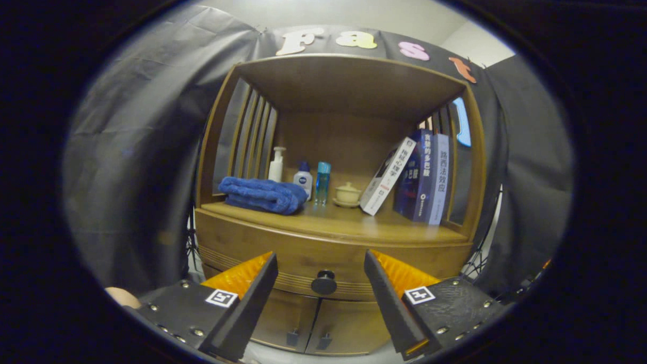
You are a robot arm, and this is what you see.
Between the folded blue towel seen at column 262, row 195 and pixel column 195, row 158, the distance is 542 mm.
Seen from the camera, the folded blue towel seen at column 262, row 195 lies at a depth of 319 mm.
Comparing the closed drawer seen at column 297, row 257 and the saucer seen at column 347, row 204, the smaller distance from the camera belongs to the closed drawer.
